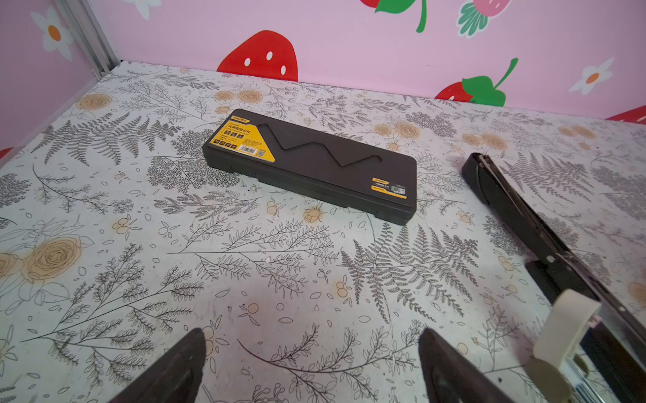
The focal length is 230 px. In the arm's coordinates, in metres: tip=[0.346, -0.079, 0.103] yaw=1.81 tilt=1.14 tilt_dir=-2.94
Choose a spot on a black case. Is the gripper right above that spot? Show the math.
Black case: pixel (311, 167)
Where the gripper would land: (300, 369)
Offset right in the image ≈ 0.006 m
Offset up in the image ≈ 0.177 m
Image right, in the arm's axes = (cos(yaw), sin(yaw)) = (cos(1.81), sin(1.81)) = (-0.237, 0.972)
Image up, in the arm's axes = (-sin(yaw), cos(yaw)) = (-0.972, -0.237)
Move = offset right × image right + offset up × image up = 0.006 × (-0.237, 0.972) + 0.177 × (-0.972, -0.237) = (-0.173, -0.036) m
New position = tip + move = (0.346, -0.079) + (-0.173, -0.036) = (0.173, -0.115) m
Length of the move = √((-0.173)² + (-0.036)²) = 0.177 m
Lined up (within 0.02 m)? 0.177 ≥ 0.02, so no
